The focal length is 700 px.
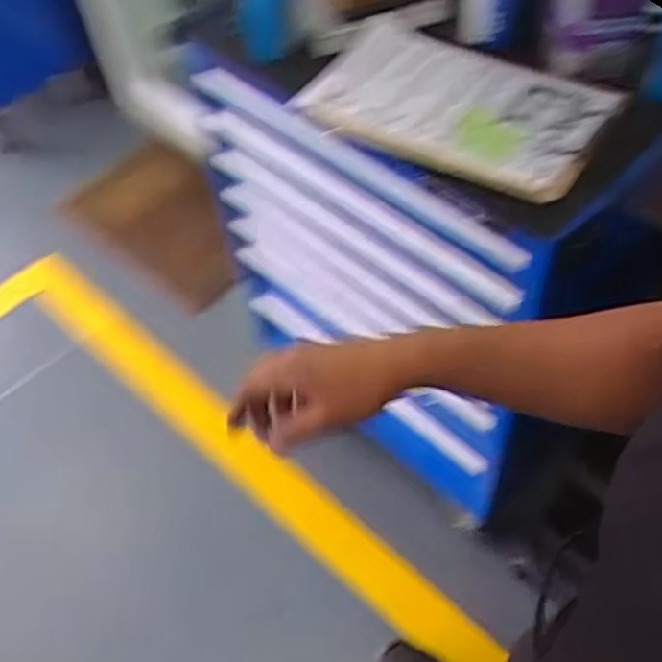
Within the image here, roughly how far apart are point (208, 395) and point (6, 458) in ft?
1.81

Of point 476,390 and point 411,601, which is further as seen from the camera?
point 411,601

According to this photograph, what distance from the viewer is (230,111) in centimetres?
111.5

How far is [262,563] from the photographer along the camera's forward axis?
2.01 meters

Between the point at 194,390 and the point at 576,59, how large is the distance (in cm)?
143.2

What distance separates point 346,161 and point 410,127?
0.10 meters

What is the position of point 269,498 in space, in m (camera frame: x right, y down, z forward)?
(-0.136, 0.367, 1.543)

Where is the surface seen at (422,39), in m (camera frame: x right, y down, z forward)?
(0.132, -0.420, 1.016)

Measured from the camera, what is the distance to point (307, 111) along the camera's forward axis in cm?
89.1

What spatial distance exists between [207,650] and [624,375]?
171.0cm

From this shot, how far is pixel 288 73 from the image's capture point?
969mm

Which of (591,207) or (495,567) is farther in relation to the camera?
(495,567)

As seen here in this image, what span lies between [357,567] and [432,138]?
102.2 centimetres

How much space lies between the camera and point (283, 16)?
0.99m

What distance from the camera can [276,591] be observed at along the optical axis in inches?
78.81

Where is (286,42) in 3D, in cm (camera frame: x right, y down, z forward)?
(-6.7, -43.5, 106.2)

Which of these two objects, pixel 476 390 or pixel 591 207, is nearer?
pixel 476 390

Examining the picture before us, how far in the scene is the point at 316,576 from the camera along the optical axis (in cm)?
201.5

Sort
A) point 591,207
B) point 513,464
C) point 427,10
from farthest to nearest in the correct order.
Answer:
1. point 513,464
2. point 427,10
3. point 591,207

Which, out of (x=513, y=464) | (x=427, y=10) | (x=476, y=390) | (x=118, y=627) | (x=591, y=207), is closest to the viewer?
(x=476, y=390)

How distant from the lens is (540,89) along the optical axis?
89.4 centimetres

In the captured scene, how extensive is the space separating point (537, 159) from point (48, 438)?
154.7cm

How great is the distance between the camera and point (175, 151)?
2141mm
